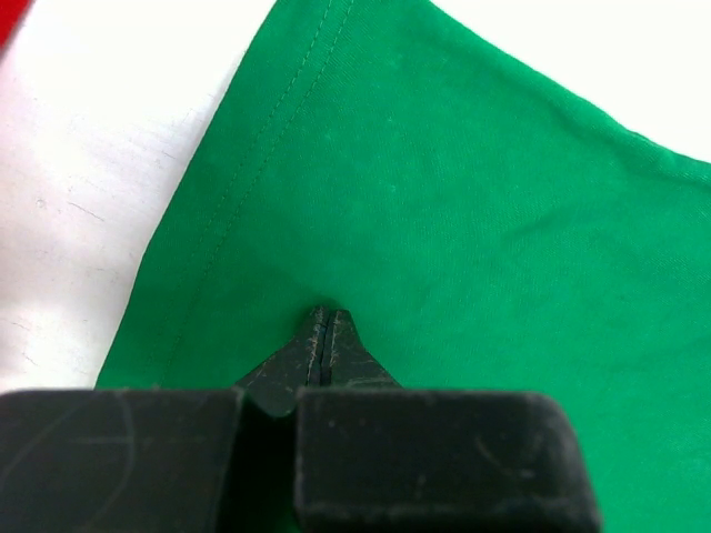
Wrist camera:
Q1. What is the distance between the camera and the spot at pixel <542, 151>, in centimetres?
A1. about 13.9cm

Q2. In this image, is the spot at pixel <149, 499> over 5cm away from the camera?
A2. no

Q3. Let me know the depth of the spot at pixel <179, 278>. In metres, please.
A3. about 0.142m

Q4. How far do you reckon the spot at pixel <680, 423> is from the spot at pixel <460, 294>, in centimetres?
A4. about 9.9cm

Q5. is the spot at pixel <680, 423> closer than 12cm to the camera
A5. no

